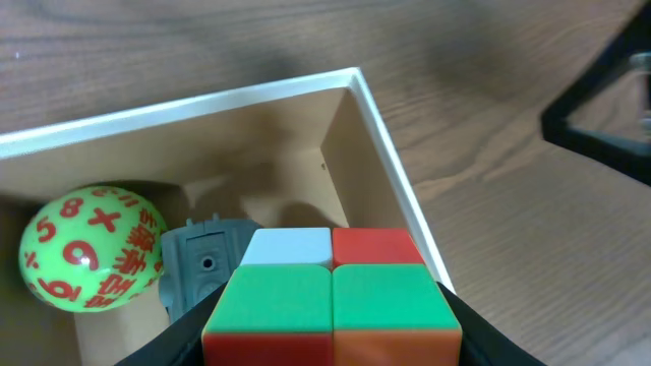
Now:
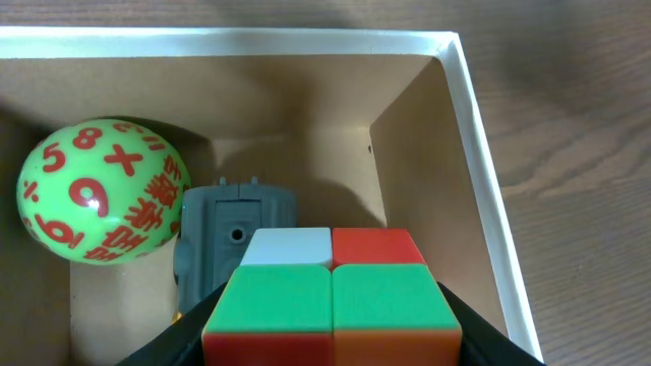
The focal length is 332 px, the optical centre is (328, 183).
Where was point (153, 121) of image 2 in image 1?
[125, 181]
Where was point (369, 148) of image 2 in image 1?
[323, 166]
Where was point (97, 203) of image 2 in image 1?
[87, 260]
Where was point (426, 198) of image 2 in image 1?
[368, 202]
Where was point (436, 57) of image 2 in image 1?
[347, 87]
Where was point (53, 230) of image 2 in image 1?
[55, 289]
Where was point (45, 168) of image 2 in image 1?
[40, 239]
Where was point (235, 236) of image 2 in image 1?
[206, 265]
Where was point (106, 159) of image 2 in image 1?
[89, 222]
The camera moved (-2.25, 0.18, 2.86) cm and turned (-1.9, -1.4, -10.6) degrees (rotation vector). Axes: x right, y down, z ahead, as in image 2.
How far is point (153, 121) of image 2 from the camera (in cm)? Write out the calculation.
In image 1: (125, 181)
Lens distortion: small
Corrected for the turn = (125, 181) rotated by (1.9, 1.4, 10.6) degrees = (140, 134)
Shift in x = 140 - 153 = -13 px
Pixels from centre = 140 - 328 = -188 px
Depth = (focal length · move right - pixels from centre · move ahead) / shift = (332 · (-2.25) - (-188) · 2.86) / (-13) = (-747 - (-537.68)) / (-13) = -209.32 / (-13) = 16.1 cm
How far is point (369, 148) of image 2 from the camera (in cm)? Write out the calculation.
In image 1: (323, 166)
Lens distortion: small
Corrected for the turn = (323, 166) rotated by (1.9, 1.4, 10.6) degrees = (335, 155)
Shift in x = 335 - 369 = -34 px
Pixels from centre = 335 - 328 = 7 px
Depth = (focal length · move right - pixels from centre · move ahead) / shift = (332 · (-2.25) - 7 · 2.86) / (-34) = (-747 - 20.02) / (-34) = -767.02 / (-34) = 22.6 cm
